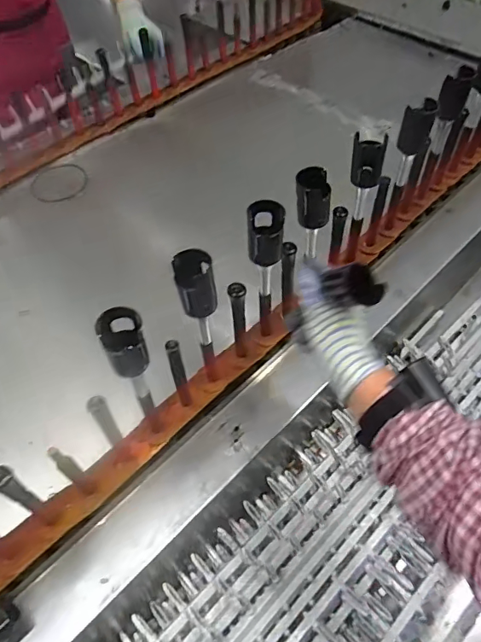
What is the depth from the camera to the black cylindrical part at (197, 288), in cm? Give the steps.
Edge pixels: (190, 248), (200, 319)
True size across the view ≈ 7.7 cm
Size in the image = √((200 - 190)² + (319 - 248)²) = 72 px
Focal length ≈ 480 px
Distance = focal length · true size / size in the image = 480 · 7.7 / 72 = 51.3 cm
